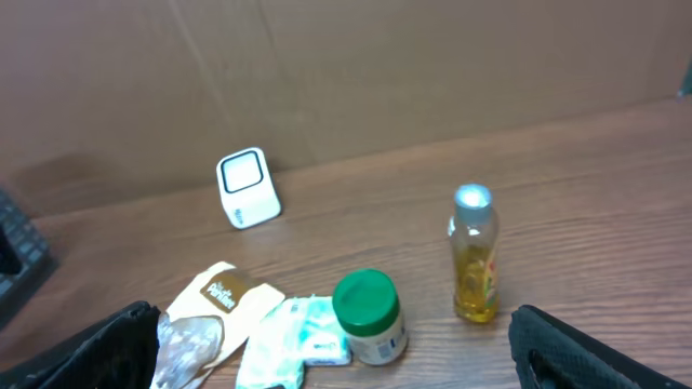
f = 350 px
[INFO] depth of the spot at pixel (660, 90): 58.9 cm
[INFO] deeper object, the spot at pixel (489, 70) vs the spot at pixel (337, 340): The spot at pixel (489, 70)
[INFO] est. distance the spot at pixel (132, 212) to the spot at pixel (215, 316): 46.4 cm
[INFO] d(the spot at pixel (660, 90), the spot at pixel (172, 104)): 86.8 cm
